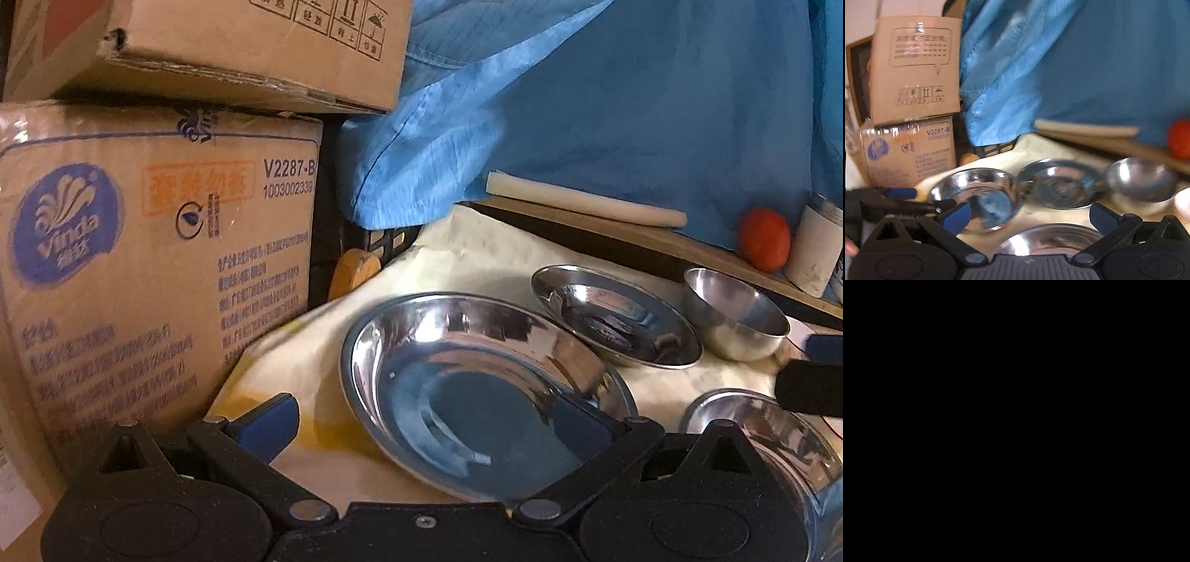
Q: What is the direct line distance between the surface at (1157, 159) and the large plate located at (978, 198)? No need to be exact.
A: 329 millimeters
Q: What is the depth value of the large plate located at (978, 198)? No need to be exact.
A: 328 millimeters
Q: How far apart are the surface at (978, 29) and the surface at (1015, 111) in real space, point to point? No need to be exact.
A: 207 millimeters
Q: Depth to the surface at (1039, 25), please. No need to be exact.
A: 270 millimeters
Q: What's the z-distance of the surface at (1015, 111) from the camera? No need to be exact.
A: 429 millimeters
Q: Depth of the surface at (978, 29) minus depth of the surface at (1157, 159)? No need to be exact.
A: 47 millimeters
Q: Which of these two is further from the camera: the surface at (1126, 205), the surface at (911, 151)?
A: the surface at (911, 151)
